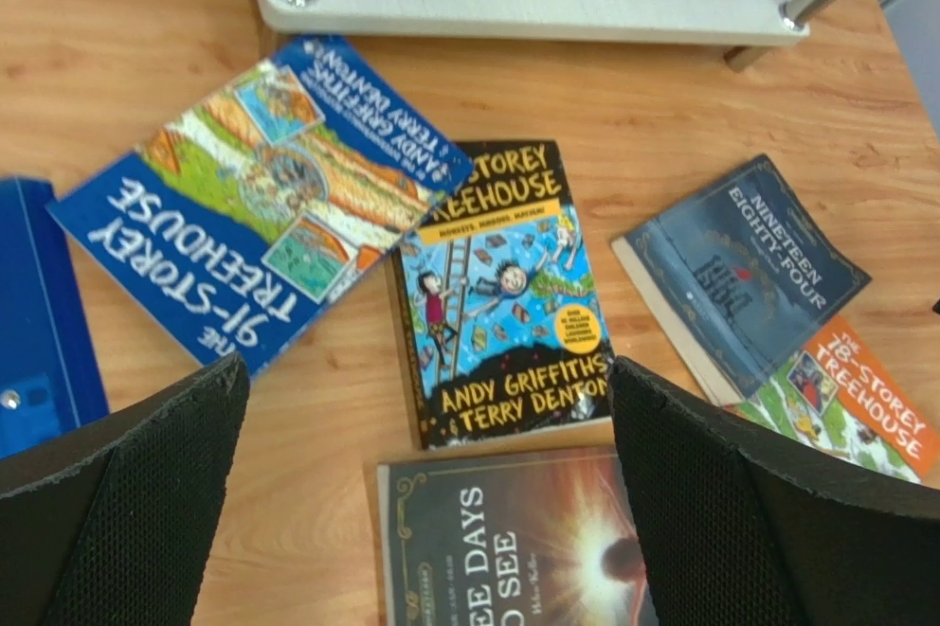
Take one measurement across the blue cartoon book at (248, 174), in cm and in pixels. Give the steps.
Actual size ≈ 13.2 cm
Edges: (188, 110), (352, 284)
Apparent size = √((352 - 188)² + (284 - 110)²) = 239 px
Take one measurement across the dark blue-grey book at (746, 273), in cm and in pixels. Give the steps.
Actual size ≈ 14.4 cm
Edges: (694, 194), (796, 349)
Apparent size = √((796 - 694)² + (349 - 194)²) = 186 px
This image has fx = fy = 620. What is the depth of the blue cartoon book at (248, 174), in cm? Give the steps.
Distance = focal length · actual size / apparent size = 620 · 13.2 / 239 = 34.2 cm
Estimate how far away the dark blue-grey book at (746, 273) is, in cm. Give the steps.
Distance = focal length · actual size / apparent size = 620 · 14.4 / 186 = 48.0 cm
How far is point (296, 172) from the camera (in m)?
0.35
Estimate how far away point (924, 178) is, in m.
0.69
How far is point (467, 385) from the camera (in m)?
0.36
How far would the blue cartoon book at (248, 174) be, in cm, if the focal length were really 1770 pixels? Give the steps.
Distance = focal length · actual size / apparent size = 1770 · 13.2 / 239 = 97.8 cm
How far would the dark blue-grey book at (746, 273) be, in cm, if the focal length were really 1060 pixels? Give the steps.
Distance = focal length · actual size / apparent size = 1060 · 14.4 / 186 = 82.1 cm
